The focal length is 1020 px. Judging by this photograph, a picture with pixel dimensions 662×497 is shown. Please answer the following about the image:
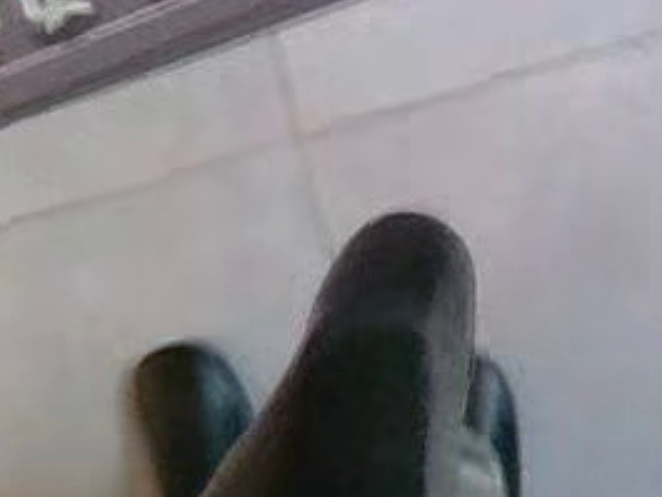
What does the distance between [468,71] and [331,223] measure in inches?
4.88

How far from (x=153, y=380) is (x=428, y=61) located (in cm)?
25.3

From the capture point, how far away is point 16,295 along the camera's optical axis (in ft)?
2.196

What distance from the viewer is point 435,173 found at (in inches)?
23.67

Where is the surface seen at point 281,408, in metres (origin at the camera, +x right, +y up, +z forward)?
(-0.003, -0.011, 0.070)

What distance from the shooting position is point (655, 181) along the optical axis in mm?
569

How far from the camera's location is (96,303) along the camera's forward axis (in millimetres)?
656

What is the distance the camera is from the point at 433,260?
0.084 meters

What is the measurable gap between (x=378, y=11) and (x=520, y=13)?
8.6 cm

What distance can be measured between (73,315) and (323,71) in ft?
0.719

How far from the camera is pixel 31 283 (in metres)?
0.666

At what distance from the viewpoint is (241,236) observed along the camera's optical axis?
632 millimetres

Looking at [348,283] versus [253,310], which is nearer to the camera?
[348,283]

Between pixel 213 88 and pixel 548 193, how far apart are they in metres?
0.214

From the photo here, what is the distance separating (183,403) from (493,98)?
0.258m

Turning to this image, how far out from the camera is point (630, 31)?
570mm

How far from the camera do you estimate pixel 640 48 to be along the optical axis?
1.866 feet

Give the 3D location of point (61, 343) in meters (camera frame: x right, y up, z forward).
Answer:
(-0.165, -0.059, 0.663)

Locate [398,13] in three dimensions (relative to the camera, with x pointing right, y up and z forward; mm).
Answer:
(41, 141, 602)
